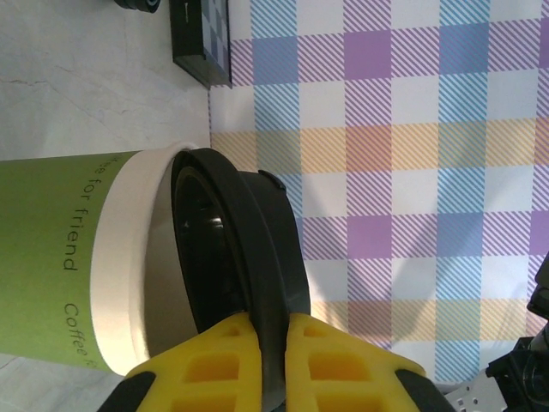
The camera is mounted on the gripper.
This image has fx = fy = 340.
what correction lines the end effector up with the black lid at 249,241? horizontal and vertical
Use mm. Answer: 5 millimetres left, then 31 millimetres up
How far to the left or right of where the gripper is pointing is the small green cup at 60,257? Use mm. Answer: 58 millimetres left
After a 20 millimetres push forward along its pointing axis, is the end effector still shy of the small green cup at 60,257? (yes/no) Answer: no
